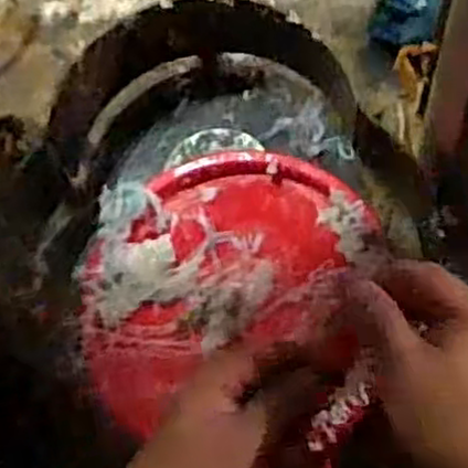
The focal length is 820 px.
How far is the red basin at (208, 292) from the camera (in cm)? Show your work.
Endpoints: (93, 385), (369, 207)
Physical span ≈ 31.6 cm
Apparent span = sqrt((369 - 93)^2 + (385 - 207)^2) = 328 px
Distance = focal length * physical span / apparent span = 820 * 31.6 / 328 = 79.0 cm
